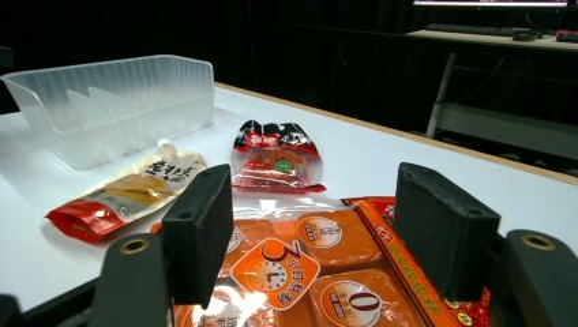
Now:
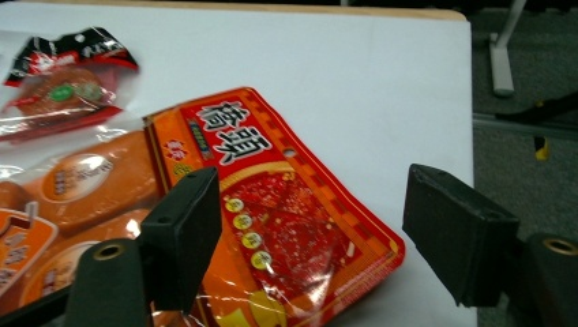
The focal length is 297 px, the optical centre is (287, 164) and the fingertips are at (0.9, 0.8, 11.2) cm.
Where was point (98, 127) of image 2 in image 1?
[303, 196]
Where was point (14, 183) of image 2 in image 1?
[273, 222]
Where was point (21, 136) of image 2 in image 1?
[245, 187]
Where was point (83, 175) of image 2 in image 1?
[324, 232]
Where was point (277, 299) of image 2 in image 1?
out of view
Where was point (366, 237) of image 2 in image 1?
out of view
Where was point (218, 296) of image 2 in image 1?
out of view
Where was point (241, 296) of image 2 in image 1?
out of view
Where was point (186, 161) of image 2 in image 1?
[393, 243]
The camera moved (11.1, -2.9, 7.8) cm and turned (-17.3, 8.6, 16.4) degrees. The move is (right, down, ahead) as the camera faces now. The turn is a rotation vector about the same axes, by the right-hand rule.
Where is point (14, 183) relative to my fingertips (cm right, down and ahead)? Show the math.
Match in image 1: (273, 222)
Lens distortion: small
Without the rotation = (273, 222) rotated by (17.3, -8.6, -16.4) degrees = (233, 141)
Shift in x = 233 - 14 = 219 px
Pixels from centre = 233 - 287 = -54 px
Depth = (focal length * move right - pixels from centre * move ahead) / shift = (297 * 11.1 - (-54) * 7.8) / 219 = (3296.7 - (-421.2)) / 219 = 3717.9 / 219 = 17.0 cm
Right of the camera ~ -15.8 cm
Down from the camera ~ 1.1 cm
From the fingertips = (right, down, depth) - fingertips = (-15.8, 1.1, 17.0) - (0.9, 0.8, 11.2) = (-16.7, 0.3, 5.8) cm
Between the fingers? no
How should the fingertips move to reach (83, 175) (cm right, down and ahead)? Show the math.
Match in image 1: (324, 232)
Lens distortion: small
Without the rotation = (324, 232) rotated by (17.3, -8.6, -16.4) degrees = (284, 135)
Shift in x = 284 - 83 = 201 px
Pixels from centre = 284 - 287 = -3 px
Depth = (focal length * move right - pixels from centre * move ahead) / shift = (297 * 11.1 - (-3) * 7.8) / 201 = (3296.7 - (-23.4)) / 201 = 3320.1 / 201 = 16.5 cm
Right of the camera ~ -11.5 cm
Down from the camera ~ 0.6 cm
From the fingertips = (right, down, depth) - fingertips = (-11.5, 0.6, 16.5) - (0.9, 0.8, 11.2) = (-12.4, -0.2, 5.3) cm
Between the fingers? no
